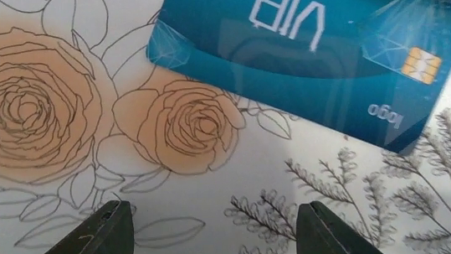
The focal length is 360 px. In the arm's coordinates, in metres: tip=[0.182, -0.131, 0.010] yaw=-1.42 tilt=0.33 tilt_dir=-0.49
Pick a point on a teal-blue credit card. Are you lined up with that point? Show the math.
Teal-blue credit card: at (310, 28)
Spot straight below the gripper: (211, 207)
Error right in the image ≈ 0.027 m
Error up in the image ≈ 0.050 m
Image right, in the arm's axes = (cos(yaw), sin(yaw)) = (cos(-1.42), sin(-1.42)) = (0.150, -0.989)
Image up, in the arm's axes = (-sin(yaw), cos(yaw)) = (0.989, 0.150)
Move = error right × image right + error up × image up = 0.027 × (0.150, -0.989) + 0.050 × (0.989, 0.150) = (0.053, -0.019) m
Target = tip + move = (0.182, -0.131) + (0.053, -0.019) = (0.235, -0.150) m
Distance to move = √(0.053² + (-0.019)²) = 0.056 m
Lined up (within 0.02 m)? 0.056 ≥ 0.02, so no
